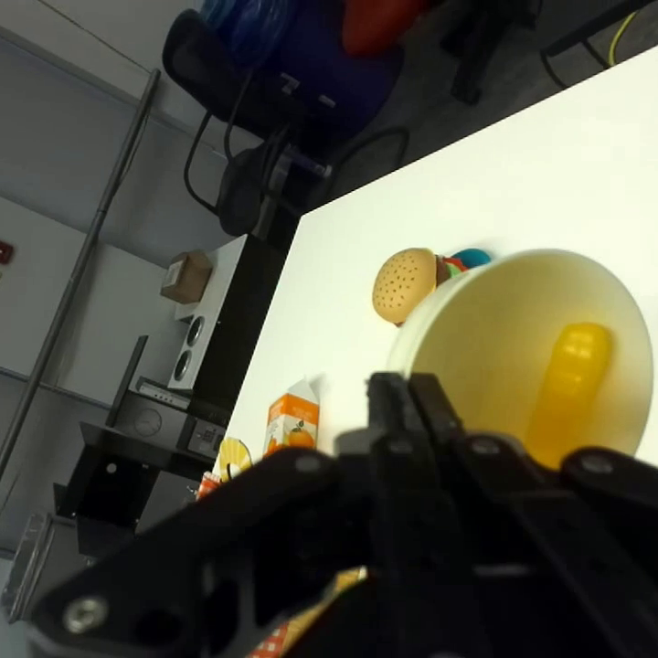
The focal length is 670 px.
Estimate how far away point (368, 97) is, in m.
2.814
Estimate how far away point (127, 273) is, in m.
2.840
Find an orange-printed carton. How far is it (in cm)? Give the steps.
Pixel: (292, 419)
Opposite edges: (268, 416), (318, 419)
Apparent size = √((318 − 268)² + (419 − 416)²) = 50 px
Actual size ≈ 5.2 cm
Depth = focal length × actual size ÷ apparent size = 670 × 5.2 ÷ 50 = 69.7 cm
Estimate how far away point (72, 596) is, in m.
0.089
